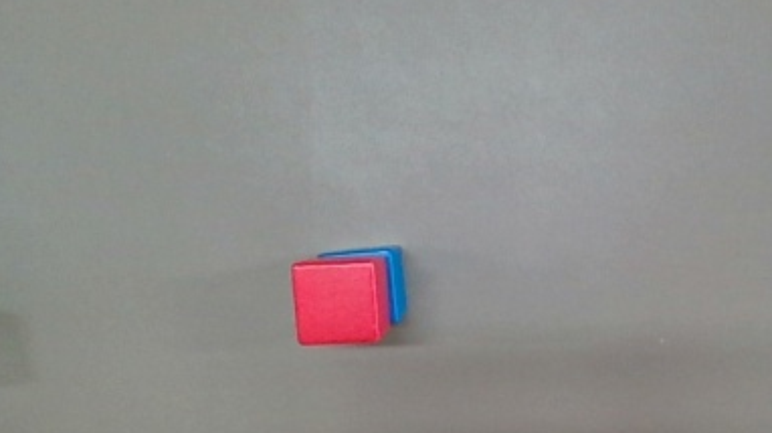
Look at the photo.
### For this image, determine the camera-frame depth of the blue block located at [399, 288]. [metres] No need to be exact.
About 0.53 m

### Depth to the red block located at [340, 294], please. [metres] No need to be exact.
About 0.46 m

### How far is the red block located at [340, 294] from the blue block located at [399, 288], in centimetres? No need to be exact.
About 8 cm

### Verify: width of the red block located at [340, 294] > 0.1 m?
Nope

